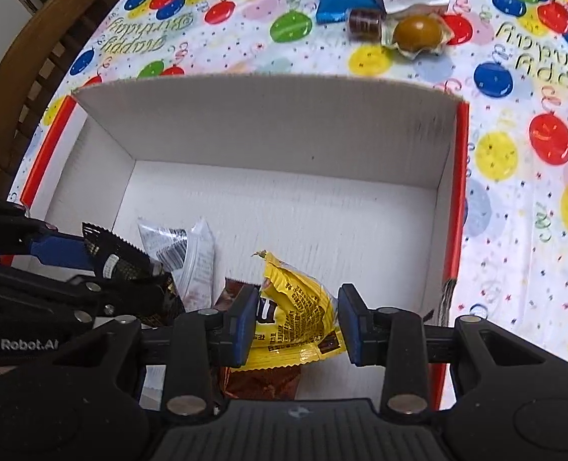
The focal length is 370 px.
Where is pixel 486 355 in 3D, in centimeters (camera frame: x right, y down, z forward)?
(4.3, 2.8, 7.0)

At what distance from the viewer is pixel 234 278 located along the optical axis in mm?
281

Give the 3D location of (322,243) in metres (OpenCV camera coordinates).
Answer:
(0.028, 0.010, 0.272)

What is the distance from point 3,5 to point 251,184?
202.4cm

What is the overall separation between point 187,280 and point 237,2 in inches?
13.12

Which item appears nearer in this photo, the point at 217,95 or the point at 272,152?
the point at 217,95

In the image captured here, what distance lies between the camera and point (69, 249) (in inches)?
7.15

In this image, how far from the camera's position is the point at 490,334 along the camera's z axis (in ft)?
0.264

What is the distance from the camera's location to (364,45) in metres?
0.323

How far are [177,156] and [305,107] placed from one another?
144mm

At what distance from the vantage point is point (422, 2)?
0.968 ft

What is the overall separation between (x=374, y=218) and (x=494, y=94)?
159mm

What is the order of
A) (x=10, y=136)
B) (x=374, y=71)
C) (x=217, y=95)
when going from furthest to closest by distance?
(x=10, y=136) → (x=374, y=71) → (x=217, y=95)

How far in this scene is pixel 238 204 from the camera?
299 millimetres

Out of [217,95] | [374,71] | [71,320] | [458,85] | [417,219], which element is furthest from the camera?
[374,71]

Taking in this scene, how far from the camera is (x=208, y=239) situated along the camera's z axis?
28.7cm

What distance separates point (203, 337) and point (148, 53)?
16.33 inches

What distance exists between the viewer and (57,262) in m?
0.177

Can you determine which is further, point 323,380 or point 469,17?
point 469,17

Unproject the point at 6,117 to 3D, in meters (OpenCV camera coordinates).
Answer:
(-0.465, -0.176, 0.479)

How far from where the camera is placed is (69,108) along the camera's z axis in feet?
0.809

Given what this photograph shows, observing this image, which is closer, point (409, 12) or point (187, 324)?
point (187, 324)

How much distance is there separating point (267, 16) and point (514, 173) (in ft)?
0.985
